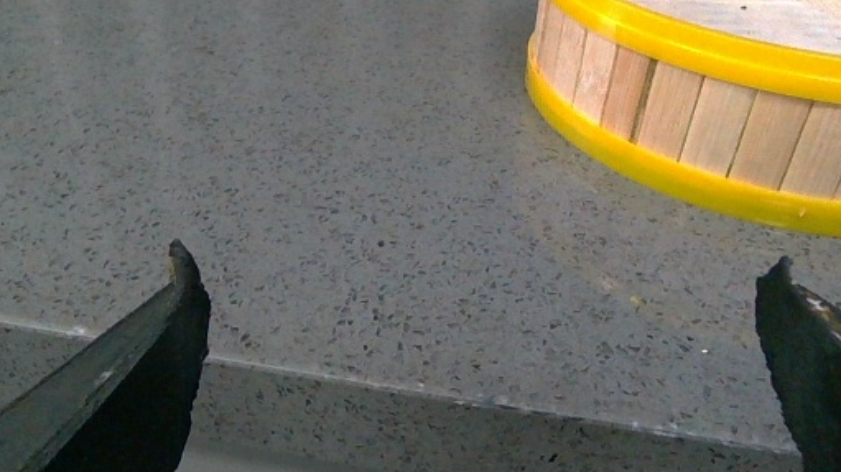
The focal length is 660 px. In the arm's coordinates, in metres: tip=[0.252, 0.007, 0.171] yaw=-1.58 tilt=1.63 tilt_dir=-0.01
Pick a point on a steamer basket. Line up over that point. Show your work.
Steamer basket: pixel (748, 83)
Spot straight below the gripper: below the picture
Error right in the picture ≈ 0.103 m
Error up in the picture ≈ 0.127 m
Picture right, in the arm's axes = (cos(yaw), sin(yaw)) = (cos(-1.58), sin(-1.58)) = (-0.009, -1.000)
Picture up, in the arm's axes = (-sin(yaw), cos(yaw)) = (1.000, -0.009)
Move = error right × picture right + error up × picture up = 0.103 × (-0.009, -1.000) + 0.127 × (1.000, -0.009) = (0.126, -0.104) m
Goal = tip + move = (0.252, 0.007) + (0.126, -0.104) = (0.378, -0.097) m
Distance to move = √(0.126² + (-0.104)²) = 0.163 m
Lined up before moving (within 0.02 m)? 0.163 ≥ 0.02, so no
